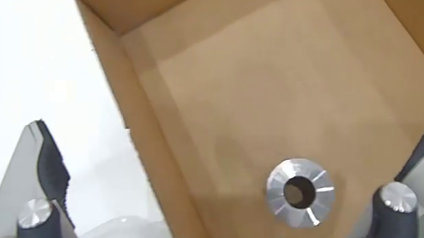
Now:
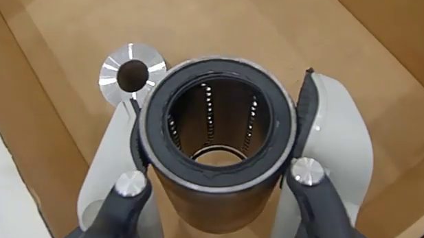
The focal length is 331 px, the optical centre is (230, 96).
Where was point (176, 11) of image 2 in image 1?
[314, 105]
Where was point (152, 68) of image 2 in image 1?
[321, 191]
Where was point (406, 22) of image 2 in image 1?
out of view
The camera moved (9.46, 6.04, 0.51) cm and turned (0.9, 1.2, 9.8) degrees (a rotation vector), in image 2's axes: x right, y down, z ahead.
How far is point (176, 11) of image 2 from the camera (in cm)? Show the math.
Match in image 1: (314, 105)
Lens distortion: small
Corrected for the turn = (314, 105) rotated by (-0.9, -1.2, -9.8) degrees = (307, 96)
Parallax in x = 307 - 176 = 131 px
Pixels from centre = 307 - 230 = 77 px
Depth = (focal length * move right - pixels from centre * move ahead) / parallax = (331 * 9.46 - 77 * 0.51) / 131 = (3131.26 - 39.27) / 131 = 3091.99 / 131 = 23.6 cm
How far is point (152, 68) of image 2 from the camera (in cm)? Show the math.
Match in image 1: (321, 191)
Lens distortion: small
Corrected for the turn = (321, 191) rotated by (-0.9, -1.2, -9.8) degrees = (329, 180)
Parallax in x = 329 - 152 = 177 px
Pixels from centre = 329 - 230 = 99 px
Depth = (focal length * move right - pixels from centre * move ahead) / parallax = (331 * 9.46 - 99 * 0.51) / 177 = (3131.26 - 50.49) / 177 = 3080.77 / 177 = 17.4 cm
